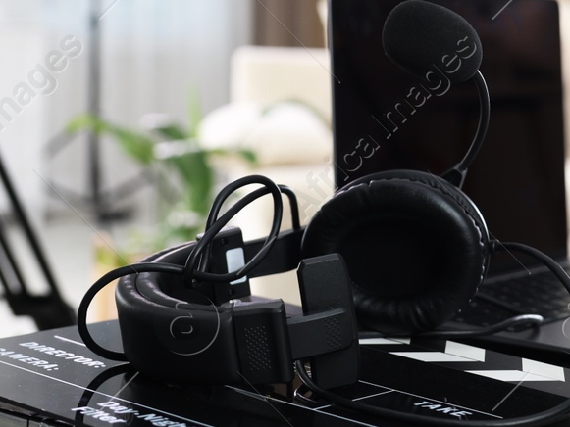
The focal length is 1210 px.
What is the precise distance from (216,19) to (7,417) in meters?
4.47

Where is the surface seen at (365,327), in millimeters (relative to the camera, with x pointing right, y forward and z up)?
(56, 843, -79)

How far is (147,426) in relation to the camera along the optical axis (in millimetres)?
666

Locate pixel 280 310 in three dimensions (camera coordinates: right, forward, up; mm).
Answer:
(-2, 676, -54)

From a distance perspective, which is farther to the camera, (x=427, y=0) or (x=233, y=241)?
(x=427, y=0)

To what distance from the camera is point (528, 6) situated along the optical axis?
3.77ft

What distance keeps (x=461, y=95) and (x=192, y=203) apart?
1637 mm

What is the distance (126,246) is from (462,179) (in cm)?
253

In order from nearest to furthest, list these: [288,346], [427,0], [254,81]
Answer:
[288,346] < [427,0] < [254,81]

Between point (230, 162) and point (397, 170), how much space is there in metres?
2.08

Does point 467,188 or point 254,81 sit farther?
point 254,81

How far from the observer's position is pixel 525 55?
1134mm

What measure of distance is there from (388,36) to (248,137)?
202cm

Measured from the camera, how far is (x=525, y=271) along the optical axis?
1094 millimetres

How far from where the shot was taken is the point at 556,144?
1.16 meters

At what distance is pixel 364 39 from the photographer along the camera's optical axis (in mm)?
983

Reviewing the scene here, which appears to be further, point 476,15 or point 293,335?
point 476,15

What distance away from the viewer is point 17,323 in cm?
294

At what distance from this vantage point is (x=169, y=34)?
487cm

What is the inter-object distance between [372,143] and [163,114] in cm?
402

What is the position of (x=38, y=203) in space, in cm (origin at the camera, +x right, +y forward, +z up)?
(-87, 436, 4)

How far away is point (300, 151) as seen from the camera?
9.29 feet

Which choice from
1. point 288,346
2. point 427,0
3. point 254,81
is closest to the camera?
point 288,346
